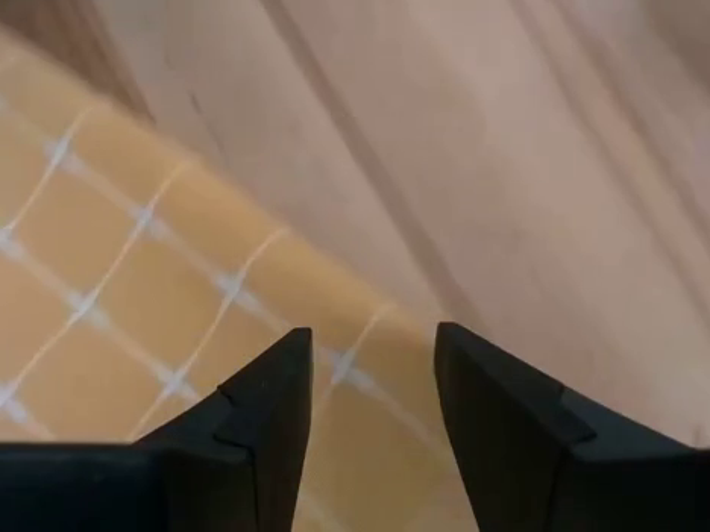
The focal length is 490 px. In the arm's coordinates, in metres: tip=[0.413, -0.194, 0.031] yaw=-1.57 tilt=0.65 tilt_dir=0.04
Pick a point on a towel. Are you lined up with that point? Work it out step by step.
Towel: at (26, 290)
Going straight down, the gripper lands at: (375, 362)
Offset right in the picture ≈ -0.103 m
Offset up in the picture ≈ 0.022 m
Picture right, in the arm's axes = (cos(yaw), sin(yaw)) = (cos(-1.57), sin(-1.57)) = (0.001, -1.000)
Picture up, in the arm's axes = (-sin(yaw), cos(yaw)) = (1.000, 0.001)
Move = offset right × picture right + offset up × picture up = -0.103 × (0.001, -1.000) + 0.022 × (1.000, 0.001) = (0.022, 0.103) m
Target = tip + move = (0.413, -0.194) + (0.022, 0.103) = (0.435, -0.091) m
Distance to move = √(0.022² + 0.103²) = 0.105 m
Lined up (within 0.02 m)? 0.105 ≥ 0.02, so no
